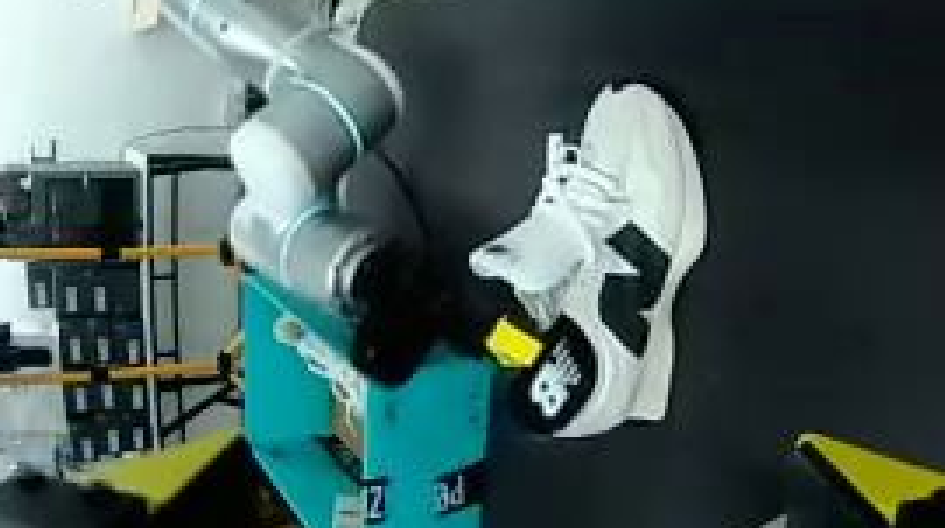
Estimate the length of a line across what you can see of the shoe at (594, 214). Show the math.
True size ≈ 28.4 cm
Edges: (545, 432), (625, 84)
Size in pixels = √((625 − 545)² + (432 − 84)²) = 357 px
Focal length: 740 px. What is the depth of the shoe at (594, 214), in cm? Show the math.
Distance from the camera = focal length × true size / size in pixels = 740 × 28.4 / 357 = 58.9 cm
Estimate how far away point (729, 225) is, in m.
0.555
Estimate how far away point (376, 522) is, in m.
0.726
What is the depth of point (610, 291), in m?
0.552
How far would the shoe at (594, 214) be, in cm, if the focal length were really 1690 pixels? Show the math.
Distance from the camera = focal length × true size / size in pixels = 1690 × 28.4 / 357 = 134.4 cm
